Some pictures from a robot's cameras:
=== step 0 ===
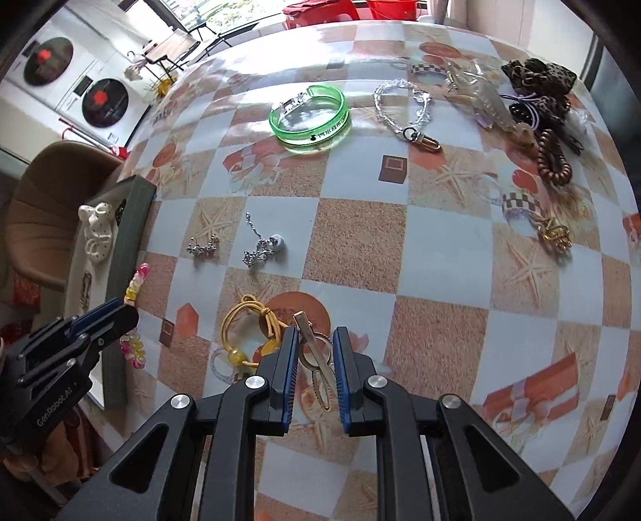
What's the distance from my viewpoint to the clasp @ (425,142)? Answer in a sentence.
Its depth is about 0.164 m.
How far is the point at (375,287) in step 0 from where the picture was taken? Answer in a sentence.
I'd say 0.158 m.
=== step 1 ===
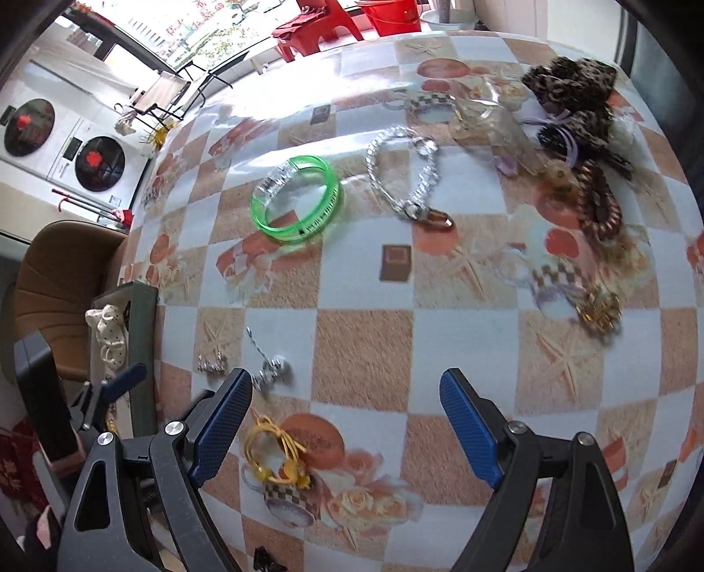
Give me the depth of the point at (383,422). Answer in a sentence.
The camera is 0.156 m from the point at (383,422).
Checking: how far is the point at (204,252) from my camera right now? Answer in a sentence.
The point at (204,252) sits about 0.249 m away.
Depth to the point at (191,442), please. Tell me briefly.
0.064 m.
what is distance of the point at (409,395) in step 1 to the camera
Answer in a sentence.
The point at (409,395) in step 1 sits about 0.154 m away.
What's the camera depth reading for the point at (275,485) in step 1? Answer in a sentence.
The point at (275,485) in step 1 sits about 0.173 m away.
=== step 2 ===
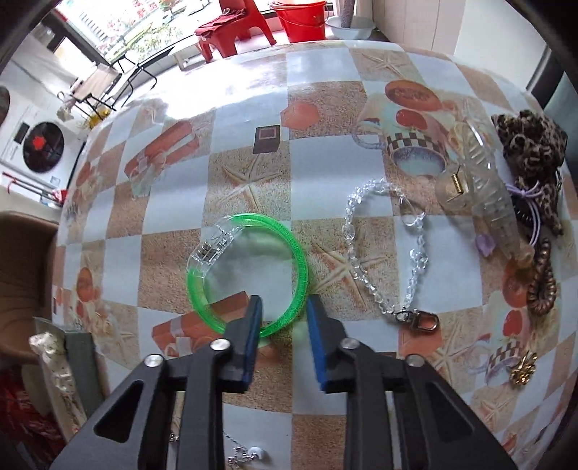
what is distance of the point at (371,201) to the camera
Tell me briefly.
Somewhere near 0.132 m.
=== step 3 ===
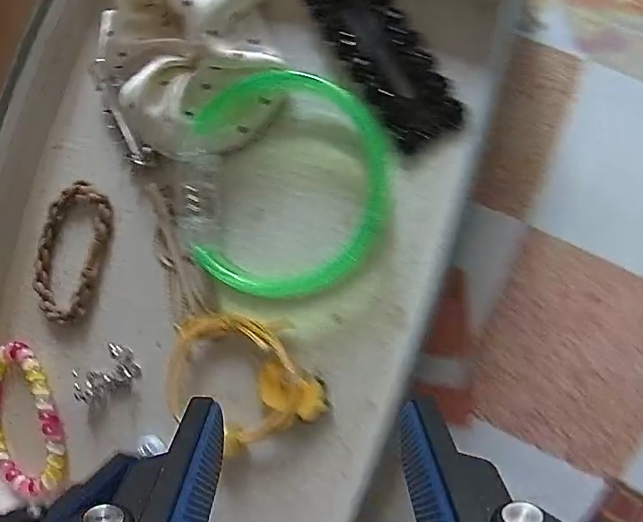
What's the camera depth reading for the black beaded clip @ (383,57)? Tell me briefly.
Maybe 0.183 m.
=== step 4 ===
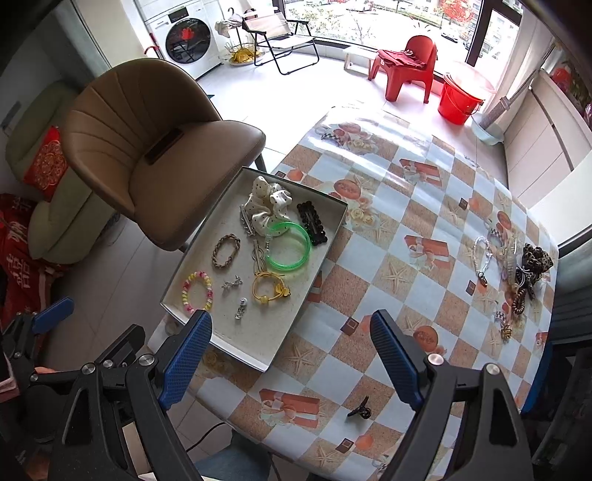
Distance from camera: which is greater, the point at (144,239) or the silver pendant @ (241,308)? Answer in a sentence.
That's the point at (144,239).
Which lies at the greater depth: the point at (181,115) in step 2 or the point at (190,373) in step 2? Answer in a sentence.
My answer is the point at (181,115) in step 2.
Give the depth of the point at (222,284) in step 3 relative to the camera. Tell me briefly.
Looks like 0.200 m.
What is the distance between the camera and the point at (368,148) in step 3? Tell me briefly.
Somewhere near 0.172 m.
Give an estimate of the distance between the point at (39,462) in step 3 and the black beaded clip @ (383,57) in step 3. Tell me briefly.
About 0.234 m.
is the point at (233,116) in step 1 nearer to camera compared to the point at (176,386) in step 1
Nope.
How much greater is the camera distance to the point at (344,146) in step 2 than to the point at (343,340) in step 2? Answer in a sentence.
That's about 0.062 m.
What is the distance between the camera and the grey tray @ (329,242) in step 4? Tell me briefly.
Somewhere near 0.374 m.
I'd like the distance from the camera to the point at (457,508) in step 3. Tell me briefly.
Roughly 0.081 m.
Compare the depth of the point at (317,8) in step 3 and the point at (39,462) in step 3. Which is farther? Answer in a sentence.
I think the point at (39,462) in step 3.
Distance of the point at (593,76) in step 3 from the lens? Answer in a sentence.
It's about 0.167 m away.
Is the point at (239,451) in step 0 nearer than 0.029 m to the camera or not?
Nope.
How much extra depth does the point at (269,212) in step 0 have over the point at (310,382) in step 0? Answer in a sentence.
The point at (269,212) in step 0 is 0.037 m farther back.
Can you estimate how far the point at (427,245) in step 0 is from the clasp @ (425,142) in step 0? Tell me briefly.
Approximately 0.090 m.
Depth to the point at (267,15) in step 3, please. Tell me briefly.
Close to 0.206 m.
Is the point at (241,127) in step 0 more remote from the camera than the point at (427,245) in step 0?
Yep.
